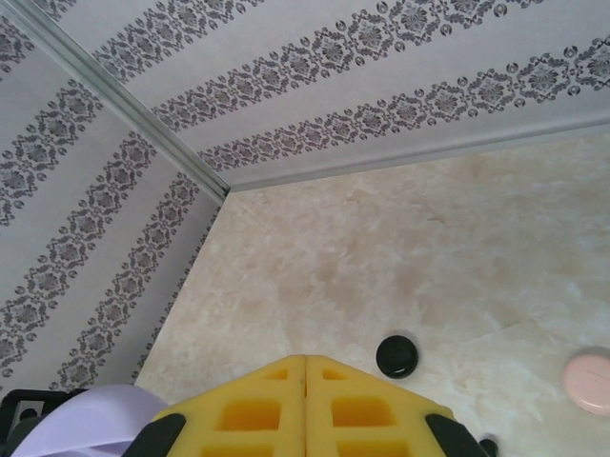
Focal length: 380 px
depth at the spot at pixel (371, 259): 546 mm
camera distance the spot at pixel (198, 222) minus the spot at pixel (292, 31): 380 mm
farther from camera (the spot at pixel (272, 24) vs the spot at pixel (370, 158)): The spot at pixel (370, 158)
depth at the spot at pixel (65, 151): 676 mm
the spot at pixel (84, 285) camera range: 694 mm
